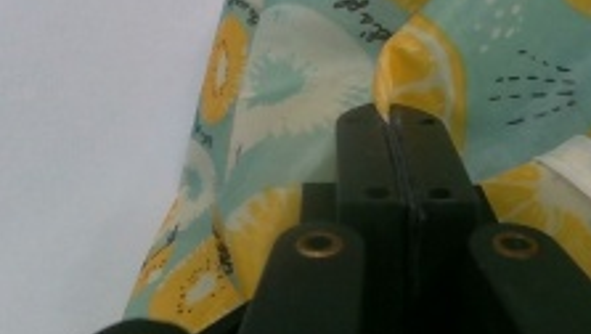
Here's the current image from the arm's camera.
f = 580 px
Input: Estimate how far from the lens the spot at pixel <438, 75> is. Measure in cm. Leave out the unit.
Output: 12.2
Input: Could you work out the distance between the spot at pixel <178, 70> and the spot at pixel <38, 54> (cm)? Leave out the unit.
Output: 7.1
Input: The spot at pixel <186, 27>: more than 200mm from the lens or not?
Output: Yes
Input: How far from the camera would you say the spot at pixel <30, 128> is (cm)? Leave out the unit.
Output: 29.2
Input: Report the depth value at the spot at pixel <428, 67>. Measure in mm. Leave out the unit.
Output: 121
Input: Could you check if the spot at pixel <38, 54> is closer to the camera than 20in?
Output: Yes
